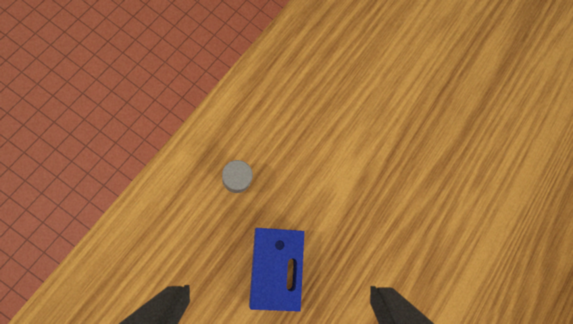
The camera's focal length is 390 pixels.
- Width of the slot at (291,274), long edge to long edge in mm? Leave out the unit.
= 10
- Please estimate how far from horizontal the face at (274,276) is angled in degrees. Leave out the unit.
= 0
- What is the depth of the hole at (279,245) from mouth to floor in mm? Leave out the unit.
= 11
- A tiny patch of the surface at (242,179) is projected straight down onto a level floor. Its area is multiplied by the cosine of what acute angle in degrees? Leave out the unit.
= 0
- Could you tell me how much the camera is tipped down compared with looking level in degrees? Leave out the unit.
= 75
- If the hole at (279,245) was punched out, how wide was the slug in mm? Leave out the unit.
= 10
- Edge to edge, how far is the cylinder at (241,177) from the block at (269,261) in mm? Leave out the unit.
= 44
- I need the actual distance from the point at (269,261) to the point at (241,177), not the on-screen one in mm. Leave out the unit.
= 96
